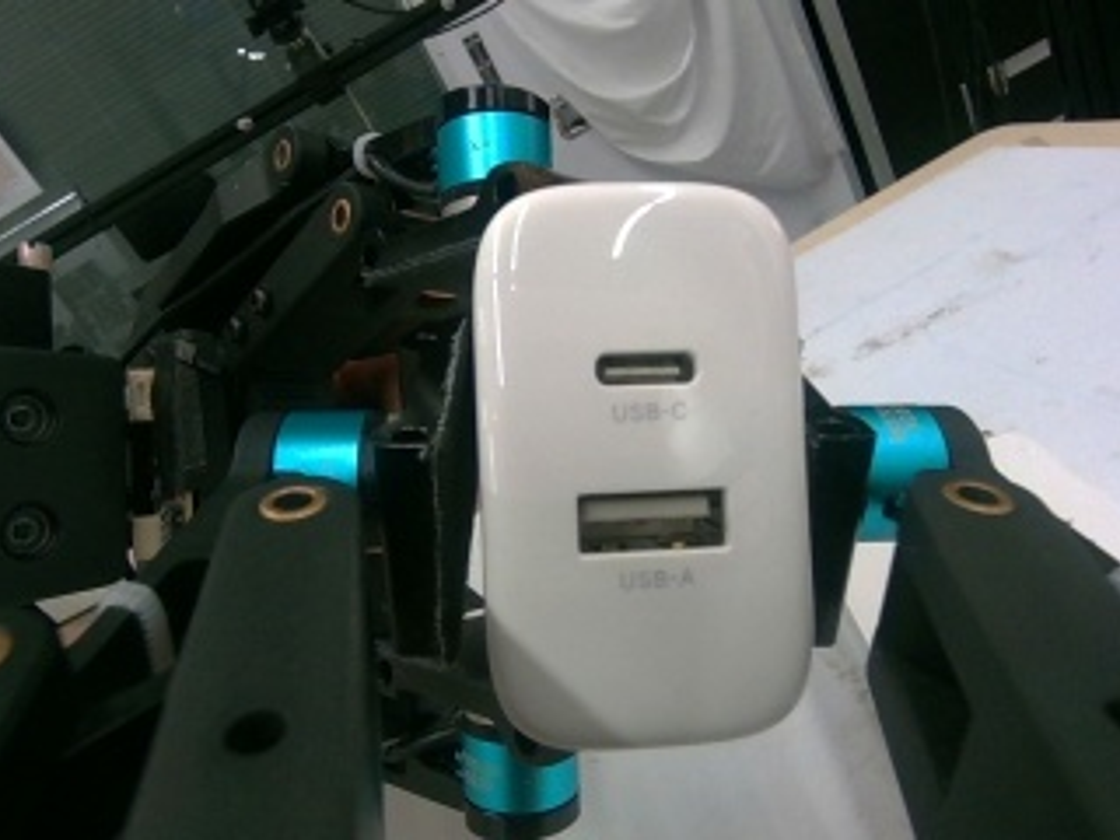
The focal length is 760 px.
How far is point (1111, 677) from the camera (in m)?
0.053
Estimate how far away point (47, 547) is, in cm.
12.9
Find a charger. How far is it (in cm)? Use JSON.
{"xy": [649, 474], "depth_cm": 7.1}
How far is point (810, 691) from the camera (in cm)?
27.0
